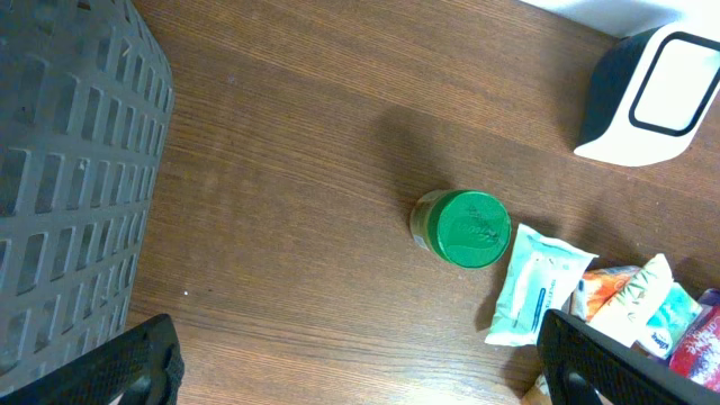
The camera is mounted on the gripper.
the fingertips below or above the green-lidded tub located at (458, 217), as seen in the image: below
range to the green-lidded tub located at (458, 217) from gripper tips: 9 inches
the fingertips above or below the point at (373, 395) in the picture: above
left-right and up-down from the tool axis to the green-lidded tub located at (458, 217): 3 inches right / 3 inches down
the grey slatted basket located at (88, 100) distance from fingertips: 7 inches
